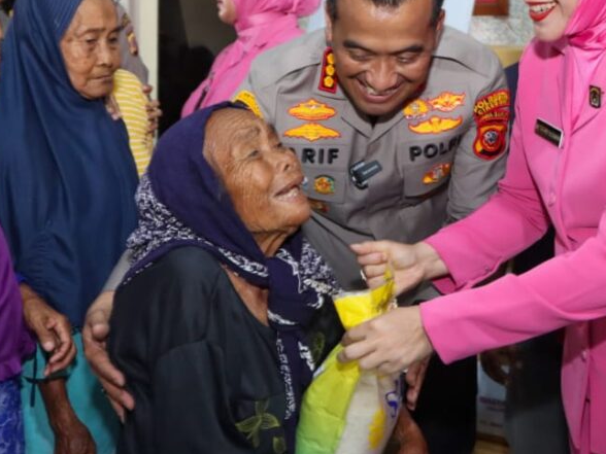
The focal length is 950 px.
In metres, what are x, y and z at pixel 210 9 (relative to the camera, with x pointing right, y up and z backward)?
(-0.44, 1.04, -4.47)

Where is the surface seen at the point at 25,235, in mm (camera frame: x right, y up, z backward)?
(-567, -17, -1921)

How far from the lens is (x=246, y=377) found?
4.97 ft

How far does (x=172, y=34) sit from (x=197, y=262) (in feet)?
10.7

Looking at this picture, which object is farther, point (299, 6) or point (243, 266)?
point (299, 6)

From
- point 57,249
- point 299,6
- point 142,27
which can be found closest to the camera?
point 57,249

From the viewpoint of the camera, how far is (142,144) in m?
2.28

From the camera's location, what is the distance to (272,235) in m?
1.63

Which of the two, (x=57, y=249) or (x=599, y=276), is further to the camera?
(x=57, y=249)

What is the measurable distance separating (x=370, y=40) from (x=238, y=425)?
764 mm

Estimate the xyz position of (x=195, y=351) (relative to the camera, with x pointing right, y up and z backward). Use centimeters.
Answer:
(-16, -19, -144)

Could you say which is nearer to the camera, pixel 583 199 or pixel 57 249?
pixel 583 199

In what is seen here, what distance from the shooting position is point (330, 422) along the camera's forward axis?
1.53 meters

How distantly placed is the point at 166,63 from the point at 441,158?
2761 mm

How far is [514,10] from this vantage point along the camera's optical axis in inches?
141

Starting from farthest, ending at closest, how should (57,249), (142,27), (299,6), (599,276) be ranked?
(142,27)
(299,6)
(57,249)
(599,276)

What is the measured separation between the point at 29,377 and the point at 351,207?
0.78 metres

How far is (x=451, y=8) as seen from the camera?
10.4ft

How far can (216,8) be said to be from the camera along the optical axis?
14.7 feet

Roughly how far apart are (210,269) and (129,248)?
0.26 meters

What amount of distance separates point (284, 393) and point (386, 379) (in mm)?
169

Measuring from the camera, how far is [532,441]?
231 cm

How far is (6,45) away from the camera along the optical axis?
2067 millimetres
